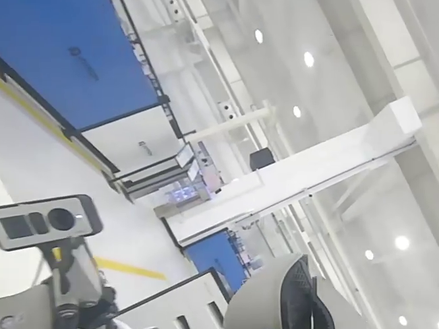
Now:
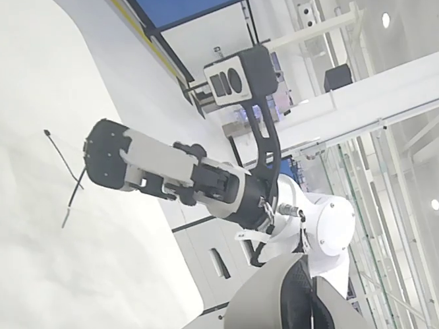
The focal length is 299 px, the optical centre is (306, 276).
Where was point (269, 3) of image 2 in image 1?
[192, 102]
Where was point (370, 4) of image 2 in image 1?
[281, 100]
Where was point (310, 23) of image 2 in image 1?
[231, 116]
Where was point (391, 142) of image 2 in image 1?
[319, 206]
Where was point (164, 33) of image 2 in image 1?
[85, 134]
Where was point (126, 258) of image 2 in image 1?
out of view
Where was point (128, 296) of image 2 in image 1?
out of view
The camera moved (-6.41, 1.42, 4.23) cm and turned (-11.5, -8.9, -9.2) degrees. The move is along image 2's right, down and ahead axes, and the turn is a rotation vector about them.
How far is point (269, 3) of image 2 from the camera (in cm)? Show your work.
Same point in image 1: (192, 102)
Lens distortion: small
With the camera's turn undone = (192, 102) rotated by (11.5, 8.9, 9.2) degrees = (266, 5)
Parallax in x = 266 - 269 = -3 px, too small to triangulate
Estimated depth ~ 377.6 cm
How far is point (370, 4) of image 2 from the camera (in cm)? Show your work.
Same point in image 1: (281, 100)
Lens distortion: too large to triangulate
Estimated depth ~ 374.8 cm
